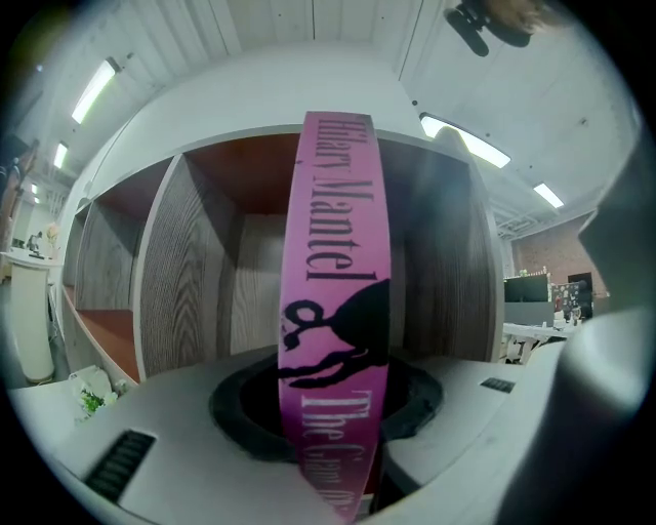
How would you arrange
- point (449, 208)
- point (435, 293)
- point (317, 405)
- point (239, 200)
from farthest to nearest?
point (239, 200) > point (435, 293) > point (449, 208) > point (317, 405)

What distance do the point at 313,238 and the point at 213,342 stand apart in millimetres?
189

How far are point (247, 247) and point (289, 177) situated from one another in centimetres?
12.7

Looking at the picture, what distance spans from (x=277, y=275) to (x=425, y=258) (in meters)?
0.19

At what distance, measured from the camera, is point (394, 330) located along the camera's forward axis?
19.2cm

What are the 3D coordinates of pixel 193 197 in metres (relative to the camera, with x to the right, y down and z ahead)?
(-0.133, -0.063, 0.115)

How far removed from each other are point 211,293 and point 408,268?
25.3cm

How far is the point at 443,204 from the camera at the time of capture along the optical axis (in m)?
0.13

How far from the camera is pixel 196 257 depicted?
0.427 ft

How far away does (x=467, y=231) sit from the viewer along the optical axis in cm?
9.8

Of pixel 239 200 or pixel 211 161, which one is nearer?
pixel 211 161

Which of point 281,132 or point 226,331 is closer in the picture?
point 281,132

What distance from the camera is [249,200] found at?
0.595 feet

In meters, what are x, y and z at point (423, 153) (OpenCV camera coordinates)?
(0.072, -0.083, 0.093)

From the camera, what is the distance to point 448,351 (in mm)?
106

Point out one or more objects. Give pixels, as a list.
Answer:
- pink book [334, 308]

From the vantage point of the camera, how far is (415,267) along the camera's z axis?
0.594ft

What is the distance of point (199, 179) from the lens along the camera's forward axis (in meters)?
0.12
